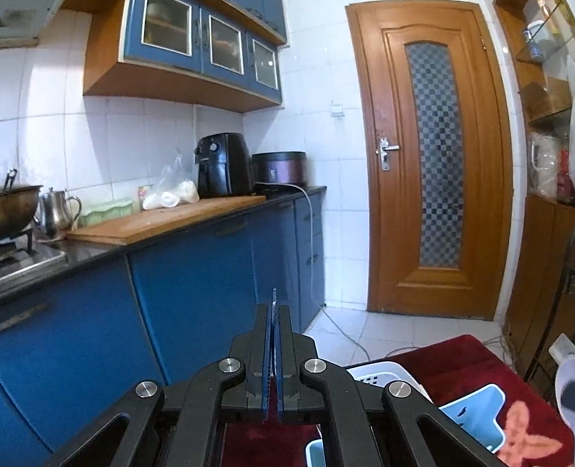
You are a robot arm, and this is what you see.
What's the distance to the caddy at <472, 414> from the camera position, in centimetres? Roughly 17.6 cm from the viewpoint.
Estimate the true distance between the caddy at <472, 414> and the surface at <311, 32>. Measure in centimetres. It comes to 184.6 cm.
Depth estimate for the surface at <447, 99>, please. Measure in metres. 1.129 m.
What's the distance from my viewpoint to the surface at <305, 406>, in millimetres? 64 mm or so.
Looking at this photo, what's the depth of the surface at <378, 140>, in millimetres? 1345 mm, roughly.
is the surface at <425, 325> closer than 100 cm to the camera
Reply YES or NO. NO
